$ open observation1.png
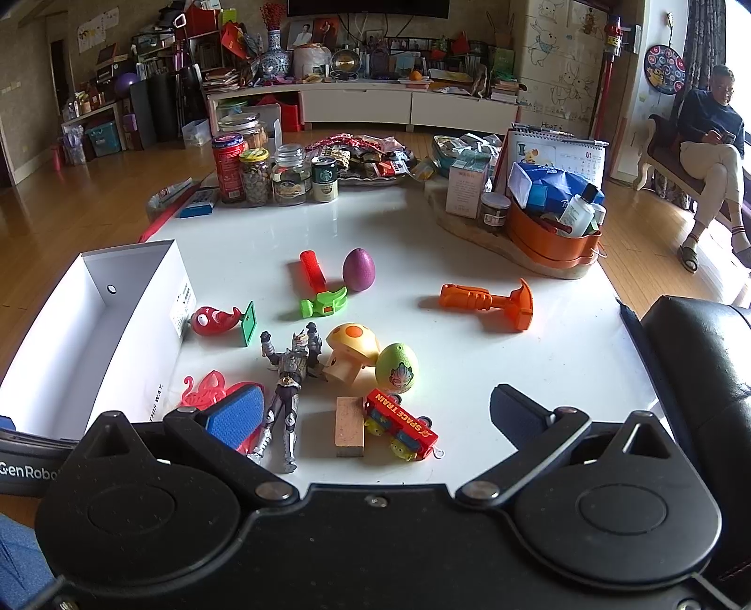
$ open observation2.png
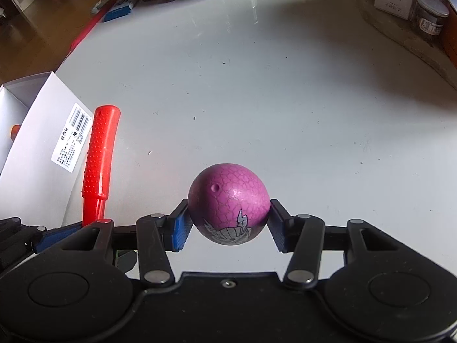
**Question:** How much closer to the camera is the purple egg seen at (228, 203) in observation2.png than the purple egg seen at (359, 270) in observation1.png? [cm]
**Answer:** 39.2 centimeters

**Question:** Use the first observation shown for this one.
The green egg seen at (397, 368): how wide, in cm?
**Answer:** 4.7 centimeters

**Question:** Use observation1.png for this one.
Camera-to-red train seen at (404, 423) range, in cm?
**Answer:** 33.5 centimeters

